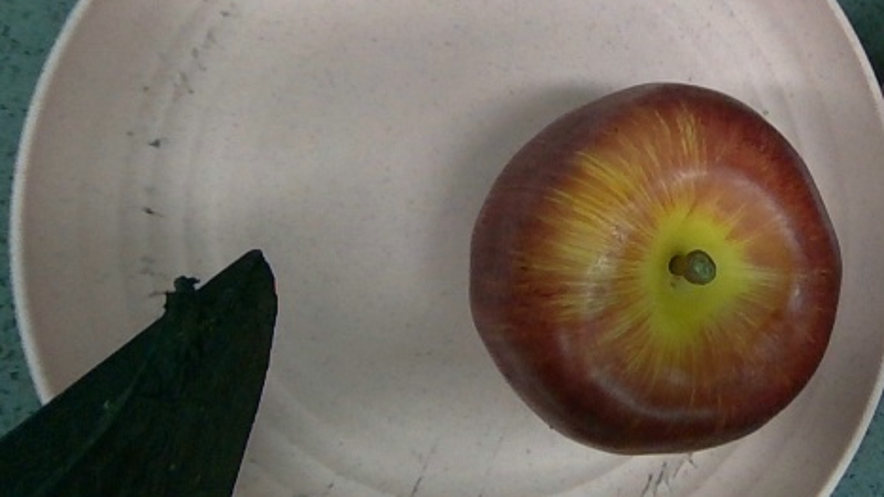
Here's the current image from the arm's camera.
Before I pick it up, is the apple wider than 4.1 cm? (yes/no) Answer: Yes.
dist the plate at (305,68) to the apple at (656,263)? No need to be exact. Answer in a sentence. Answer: That's roughly 12 cm.
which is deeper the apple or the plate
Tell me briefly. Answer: Probably the plate.
